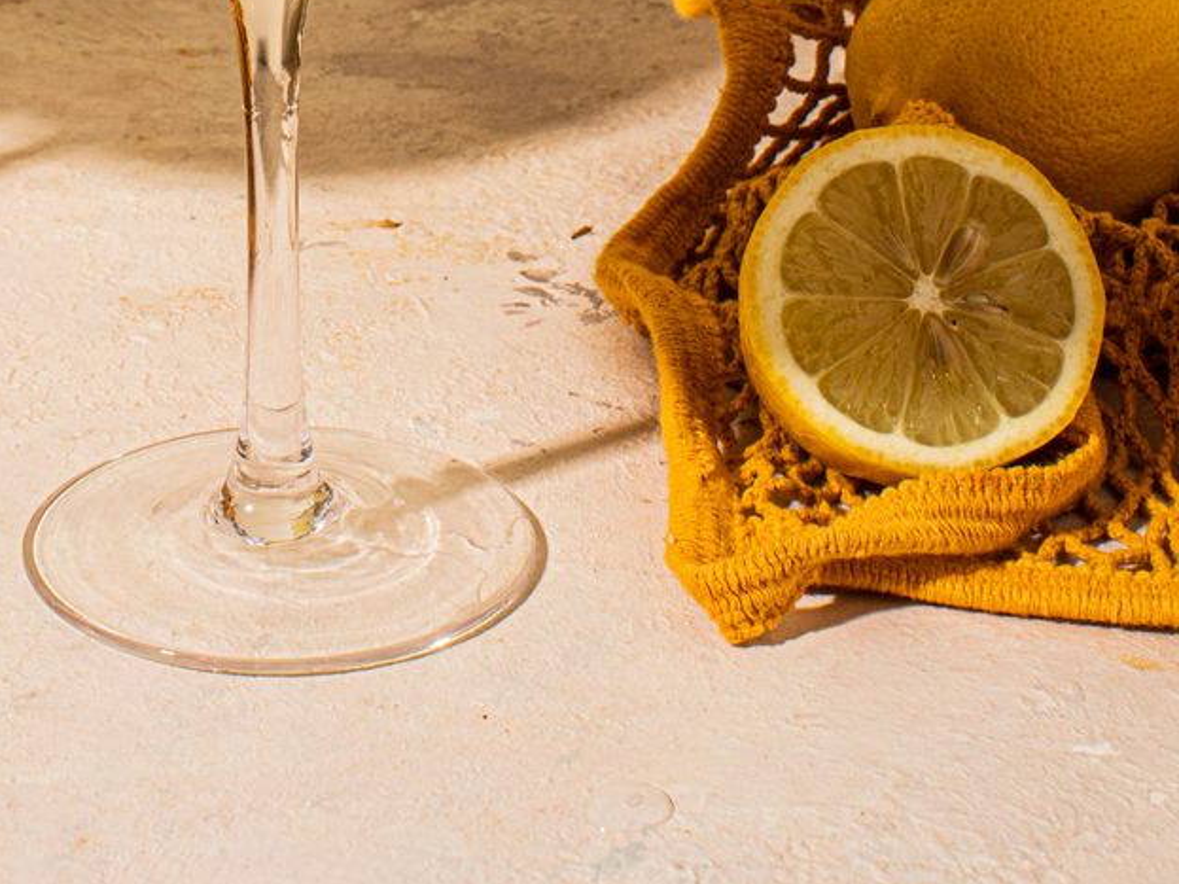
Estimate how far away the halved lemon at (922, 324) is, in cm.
79.5
